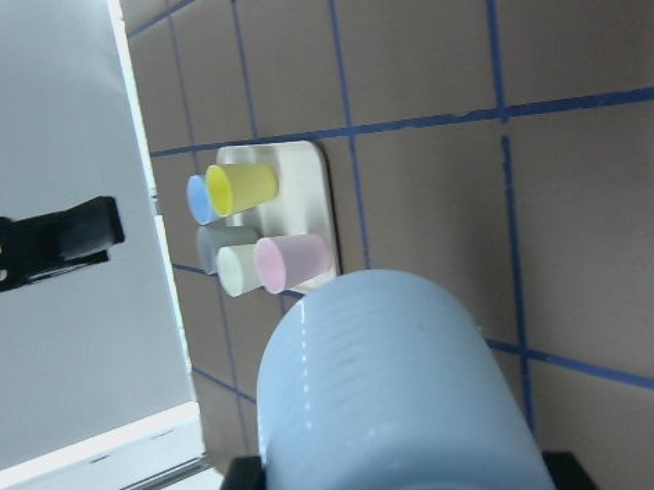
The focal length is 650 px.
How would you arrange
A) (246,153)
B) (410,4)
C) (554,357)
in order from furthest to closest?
(246,153) → (410,4) → (554,357)

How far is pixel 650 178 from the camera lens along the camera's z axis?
1.616ft

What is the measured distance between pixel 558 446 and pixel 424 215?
0.276 m

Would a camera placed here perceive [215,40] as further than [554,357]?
Yes

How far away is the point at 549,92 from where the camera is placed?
55.1cm

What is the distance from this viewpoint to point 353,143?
793 mm

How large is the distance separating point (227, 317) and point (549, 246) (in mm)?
770

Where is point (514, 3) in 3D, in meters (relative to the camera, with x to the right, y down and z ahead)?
(0.164, -0.211, 0.561)

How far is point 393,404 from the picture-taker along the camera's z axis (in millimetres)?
126

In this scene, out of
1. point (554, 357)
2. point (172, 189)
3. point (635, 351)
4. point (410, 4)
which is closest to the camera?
point (635, 351)

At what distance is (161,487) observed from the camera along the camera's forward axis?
1.501 metres

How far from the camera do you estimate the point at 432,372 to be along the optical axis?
5.37 inches

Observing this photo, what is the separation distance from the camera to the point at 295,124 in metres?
0.889

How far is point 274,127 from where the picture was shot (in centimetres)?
93.5

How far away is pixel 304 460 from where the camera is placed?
0.412 feet

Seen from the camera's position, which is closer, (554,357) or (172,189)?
(554,357)

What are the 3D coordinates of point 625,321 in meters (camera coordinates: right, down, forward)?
(0.253, 0.065, 0.536)

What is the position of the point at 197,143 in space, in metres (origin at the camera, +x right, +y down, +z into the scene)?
(-0.229, -0.180, 1.162)

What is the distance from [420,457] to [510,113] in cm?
52.3

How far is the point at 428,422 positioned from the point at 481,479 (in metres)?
0.014

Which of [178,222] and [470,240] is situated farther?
[178,222]

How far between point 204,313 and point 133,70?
0.515 meters

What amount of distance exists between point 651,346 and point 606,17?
267 millimetres
